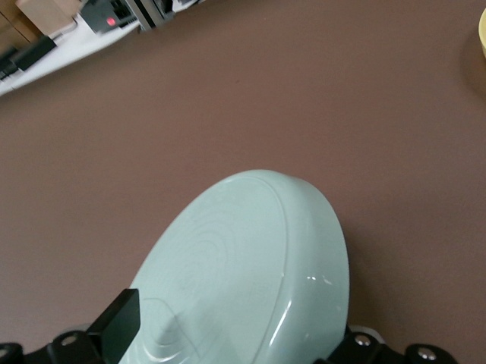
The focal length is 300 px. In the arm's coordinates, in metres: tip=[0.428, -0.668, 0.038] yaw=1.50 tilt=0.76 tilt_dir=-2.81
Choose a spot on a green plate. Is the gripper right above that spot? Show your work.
Green plate: at (243, 281)
Spot straight below the gripper: (226, 296)
Gap right in the image ≈ 0.023 m
Gap up in the image ≈ -0.003 m
Image right, in the arm's axes = (cos(yaw), sin(yaw)) = (cos(1.50), sin(1.50)) = (0.071, 0.997)
Image up, in the arm's axes = (-sin(yaw), cos(yaw)) = (-0.997, 0.071)
Move = gap right × image right + gap up × image up = 0.023 × (0.071, 0.997) + (-0.003) × (-0.997, 0.071) = (0.005, 0.023) m
Goal = tip + move = (0.428, -0.668) + (0.005, 0.023) = (0.433, -0.645) m
Length of the move = √(0.005² + 0.023²) = 0.024 m
Lined up (within 0.02 m)? 0.024 ≥ 0.02, so no
